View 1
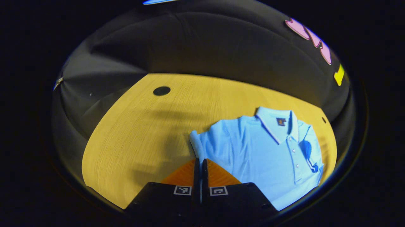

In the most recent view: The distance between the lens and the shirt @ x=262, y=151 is 163 millimeters.
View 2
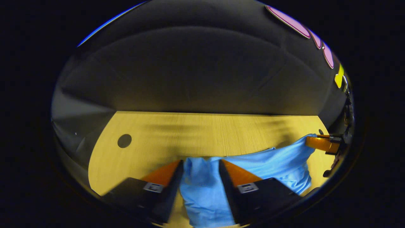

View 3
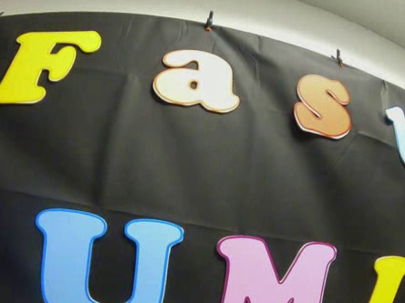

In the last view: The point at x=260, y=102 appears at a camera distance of 839 millimeters.
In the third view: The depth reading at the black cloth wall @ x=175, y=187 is 669 millimeters.
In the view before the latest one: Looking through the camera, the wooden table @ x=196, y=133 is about 286 millimeters away.
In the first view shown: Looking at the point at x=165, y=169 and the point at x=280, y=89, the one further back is the point at x=280, y=89.
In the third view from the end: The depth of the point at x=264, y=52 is 206 millimeters.
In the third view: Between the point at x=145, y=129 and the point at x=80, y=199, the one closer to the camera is the point at x=80, y=199.
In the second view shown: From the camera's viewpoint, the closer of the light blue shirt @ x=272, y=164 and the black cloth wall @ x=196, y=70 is the black cloth wall.
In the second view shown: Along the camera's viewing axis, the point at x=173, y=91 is 219 millimeters out.
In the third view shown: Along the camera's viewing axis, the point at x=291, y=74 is 919 millimeters out.
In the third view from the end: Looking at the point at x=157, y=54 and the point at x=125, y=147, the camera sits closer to the point at x=125, y=147.
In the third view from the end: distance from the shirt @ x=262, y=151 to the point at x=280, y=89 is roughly 362 millimeters
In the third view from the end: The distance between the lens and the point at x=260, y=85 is 361 millimeters.
